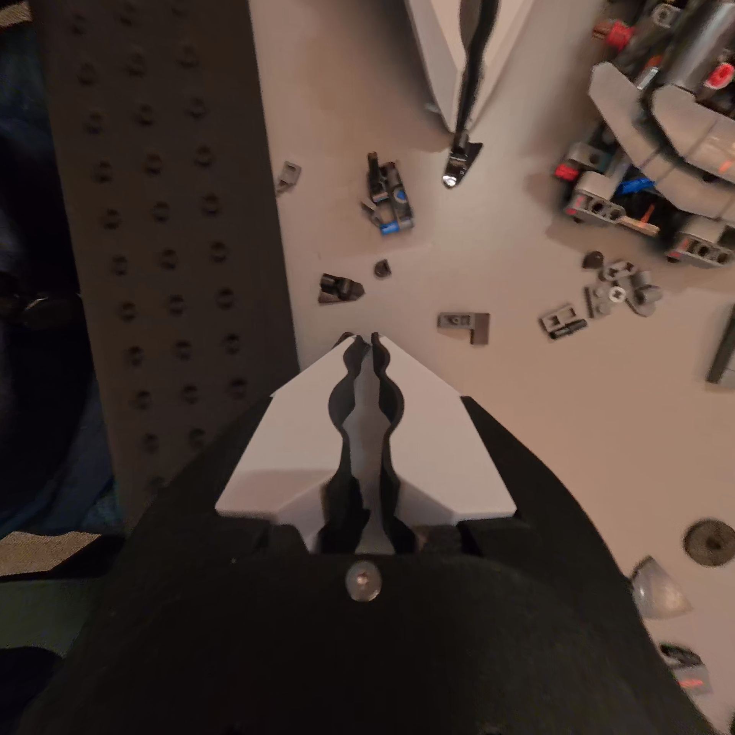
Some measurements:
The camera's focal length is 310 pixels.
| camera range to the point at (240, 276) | 15 cm |
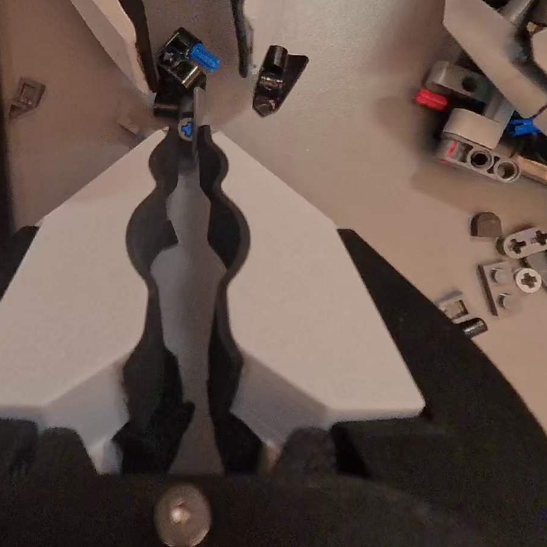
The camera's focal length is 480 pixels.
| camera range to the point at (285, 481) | 6 cm |
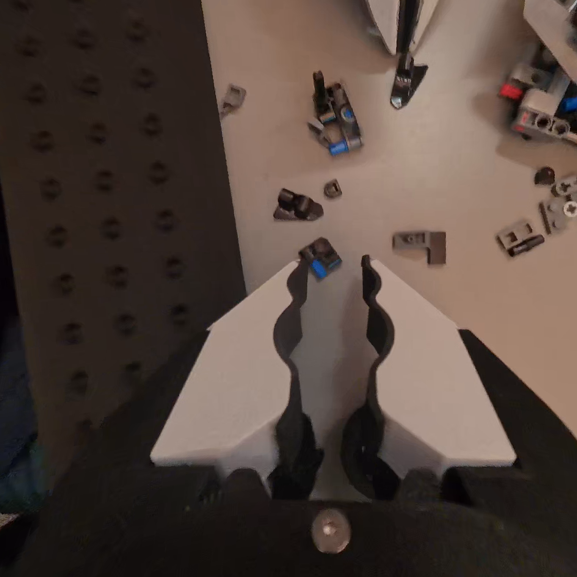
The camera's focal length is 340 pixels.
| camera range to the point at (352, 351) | 16 cm |
